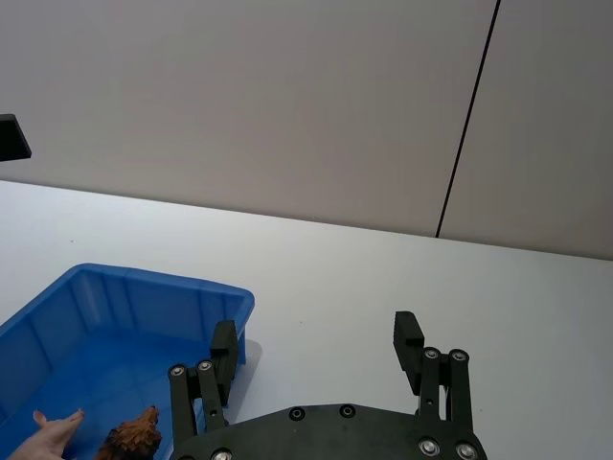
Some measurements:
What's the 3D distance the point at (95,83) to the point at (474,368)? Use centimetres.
62.0 cm
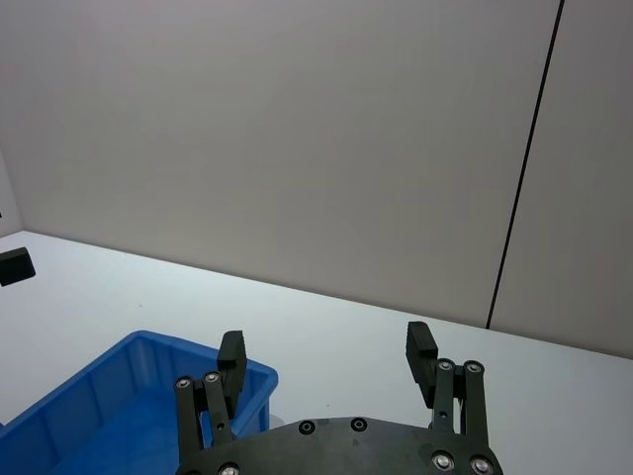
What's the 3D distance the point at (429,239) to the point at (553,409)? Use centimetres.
24.8 cm
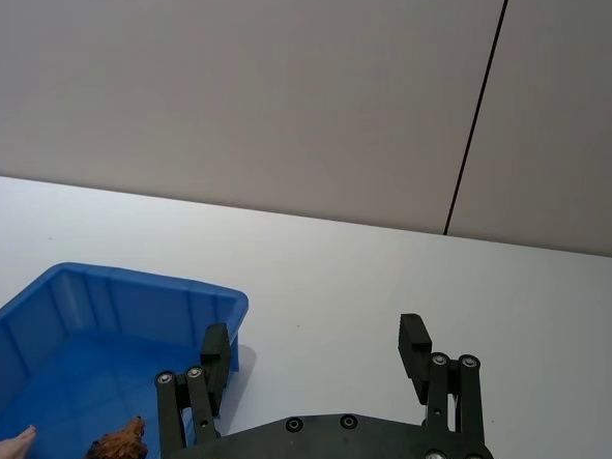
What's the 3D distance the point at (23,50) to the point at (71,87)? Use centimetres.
7.5 cm
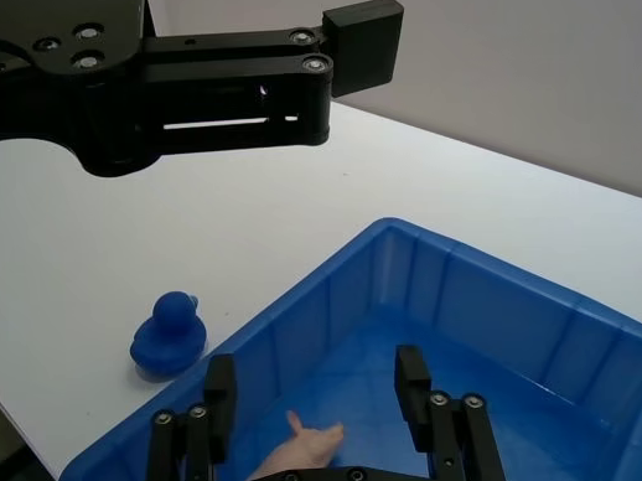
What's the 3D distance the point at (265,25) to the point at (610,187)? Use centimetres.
47.0 cm
